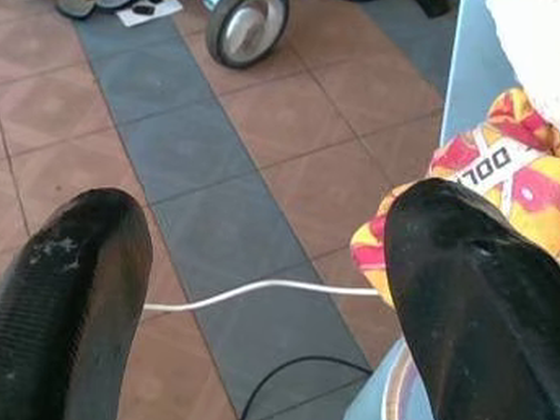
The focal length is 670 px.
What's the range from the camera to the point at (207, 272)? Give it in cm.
roughly 100.1 centimeters
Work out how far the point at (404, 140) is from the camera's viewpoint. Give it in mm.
roughly 1160 millimeters
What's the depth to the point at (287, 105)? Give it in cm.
roughly 119.5 centimeters
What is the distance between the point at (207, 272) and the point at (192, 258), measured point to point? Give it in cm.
roughly 3.4 centimeters
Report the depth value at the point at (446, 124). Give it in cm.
roughly 45.9 centimeters
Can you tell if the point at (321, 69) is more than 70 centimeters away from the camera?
yes
